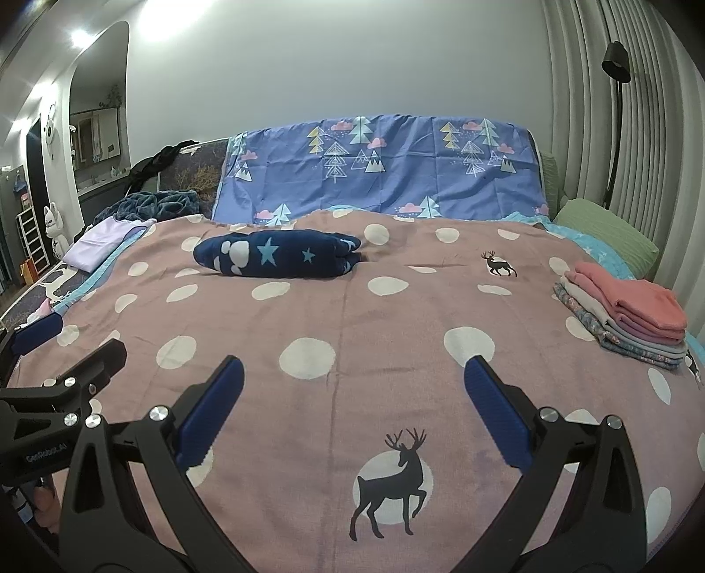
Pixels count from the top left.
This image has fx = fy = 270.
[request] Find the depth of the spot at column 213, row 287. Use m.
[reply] 0.488 m or so.
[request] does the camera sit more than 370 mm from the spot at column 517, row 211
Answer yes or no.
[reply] Yes.
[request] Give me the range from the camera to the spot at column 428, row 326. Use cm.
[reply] It's roughly 34.7 cm from the lens.
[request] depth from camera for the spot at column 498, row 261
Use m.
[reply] I'd say 0.610 m.
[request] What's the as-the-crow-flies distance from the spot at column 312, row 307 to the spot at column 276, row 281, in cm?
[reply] Just about 12.6 cm.
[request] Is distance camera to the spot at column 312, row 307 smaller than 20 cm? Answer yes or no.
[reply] No.
